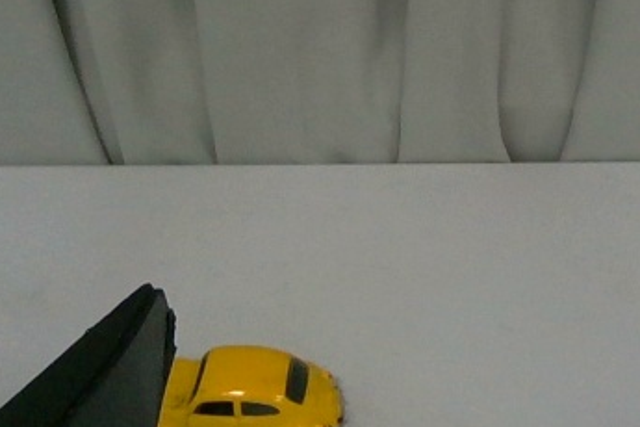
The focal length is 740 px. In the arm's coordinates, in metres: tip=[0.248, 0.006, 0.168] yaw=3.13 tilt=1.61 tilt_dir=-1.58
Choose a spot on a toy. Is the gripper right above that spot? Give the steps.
Toy: at (247, 400)
Where the gripper would land: below the picture
Offset right in the picture ≈ -0.075 m
Offset up in the picture ≈ 0.176 m
Picture right, in the arm's axes = (cos(yaw), sin(yaw)) = (cos(3.13), sin(3.13)) = (-1.000, 0.012)
Picture up, in the arm's axes = (-sin(yaw), cos(yaw)) = (-0.012, -1.000)
Move = offset right · picture right + offset up · picture up = -0.075 · (-1.000, 0.012) + 0.176 · (-0.012, -1.000) = (0.073, -0.177) m
Target = tip + move = (0.248, 0.006) + (0.073, -0.177) = (0.321, -0.171) m
Distance to move = √(0.073² + (-0.177)²) = 0.191 m
Lined up (within 0.02 m)? 0.191 ≥ 0.02, so no
